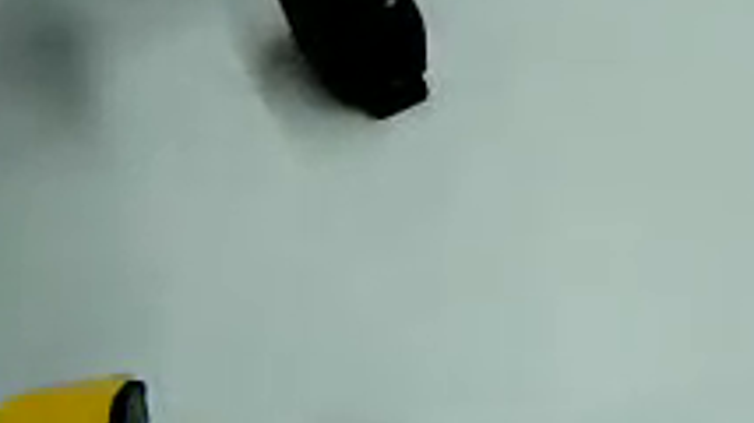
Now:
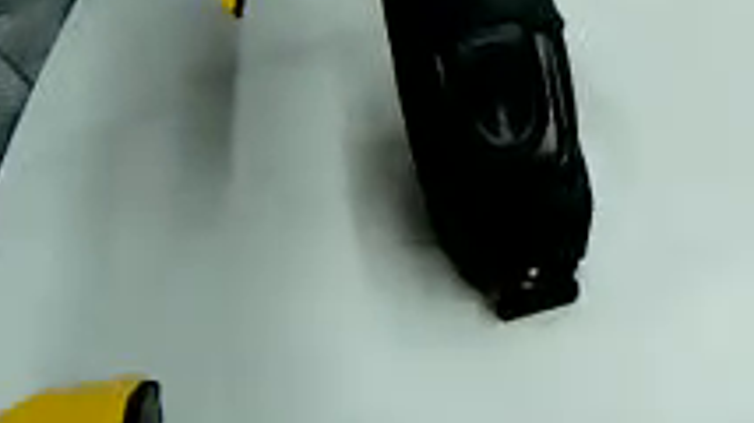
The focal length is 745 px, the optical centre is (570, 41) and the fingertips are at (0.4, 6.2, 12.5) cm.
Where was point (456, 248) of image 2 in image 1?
[337, 85]
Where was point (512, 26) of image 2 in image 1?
out of view
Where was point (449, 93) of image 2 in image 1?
out of view
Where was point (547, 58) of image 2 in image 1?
out of view
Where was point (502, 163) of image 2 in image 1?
[366, 8]
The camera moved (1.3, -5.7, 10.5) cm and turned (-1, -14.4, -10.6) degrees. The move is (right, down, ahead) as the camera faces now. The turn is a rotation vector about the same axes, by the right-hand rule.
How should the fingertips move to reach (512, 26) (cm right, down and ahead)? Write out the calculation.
Same point in image 1: out of view, so can't triangulate
Estimated depth ≈ 17.9 cm
Right of the camera = (x - centre x) · depth / focal length = (512 - 570) · 17.9 / 745 = -1.4 cm
Down from the camera = (y - centre y) · depth / focal length = (26 - 41) · 17.9 / 745 = -0.4 cm
Offset = (right, down, depth) - fingertips = (-1.4, -0.4, 17.9) - (0.4, 6.2, 12.5) = (-1.8, -6.6, 5.4) cm
Would the fingertips close on that exact spot? no
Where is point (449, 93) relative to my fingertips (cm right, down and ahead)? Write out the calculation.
Same point in image 1: out of view, so can't triangulate
Estimated depth ≈ 17.7 cm
Right of the camera = (x - centre x) · depth / focal length = (449 - 570) · 17.7 / 745 = -2.9 cm
Down from the camera = (y - centre y) · depth / focal length = (93 - 41) · 17.7 / 745 = 1.2 cm
Offset = (right, down, depth) - fingertips = (-2.9, 1.2, 17.7) - (0.4, 6.2, 12.5) = (-3.3, -5.0, 5.2) cm
Would the fingertips close on that exact spot? no
